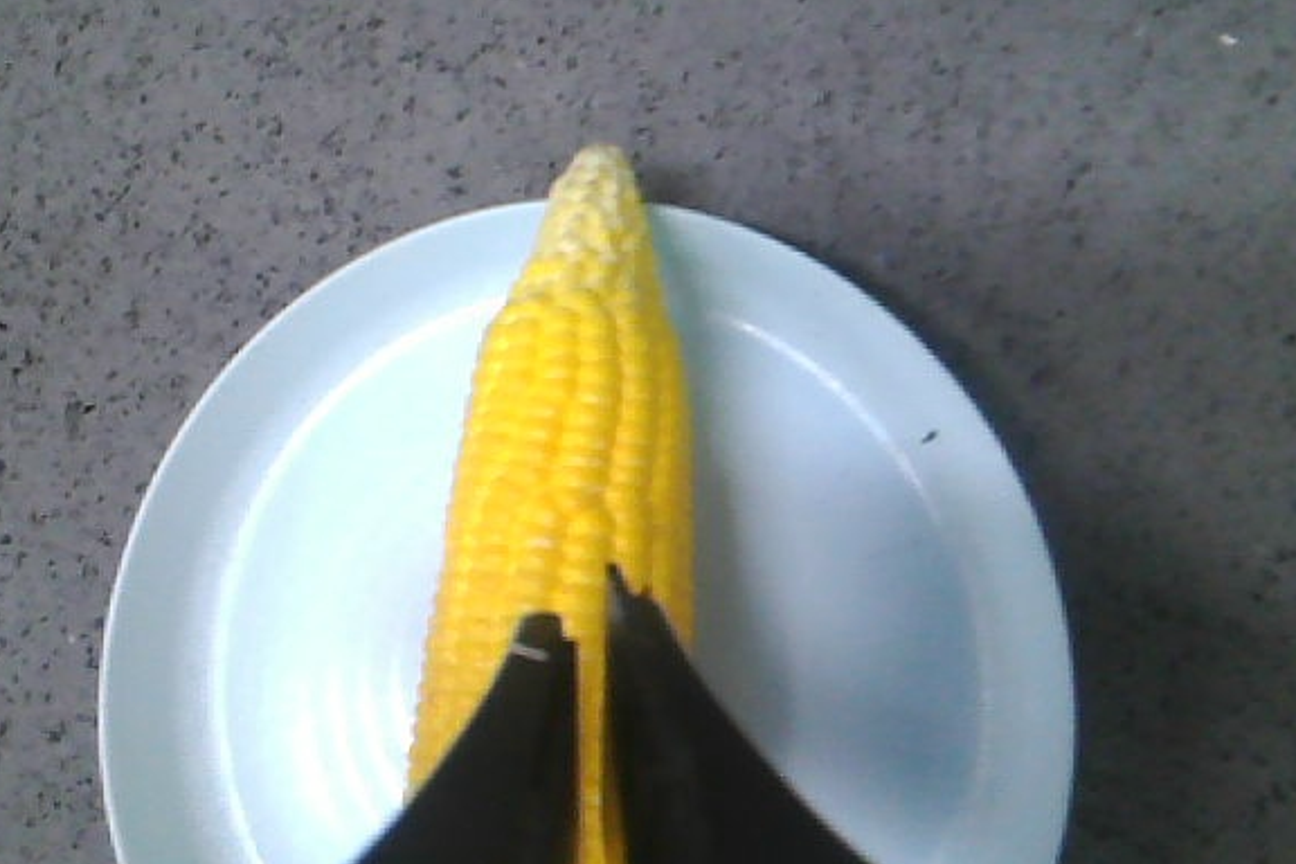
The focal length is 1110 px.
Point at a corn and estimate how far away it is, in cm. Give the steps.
Location: (572, 469)
Endpoints: (448, 526), (688, 565)
Size in pixels = sqrt((688 - 448)^2 + (565 - 526)^2) = 243 px
Real size: about 4.2 cm
Depth = focal length * real size / size in pixels = 1110 * 4.2 / 243 = 19.2 cm
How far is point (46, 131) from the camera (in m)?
0.279
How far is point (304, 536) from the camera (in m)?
0.238
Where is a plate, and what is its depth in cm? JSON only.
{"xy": [883, 626], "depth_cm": 20.8}
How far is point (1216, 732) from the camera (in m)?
0.198
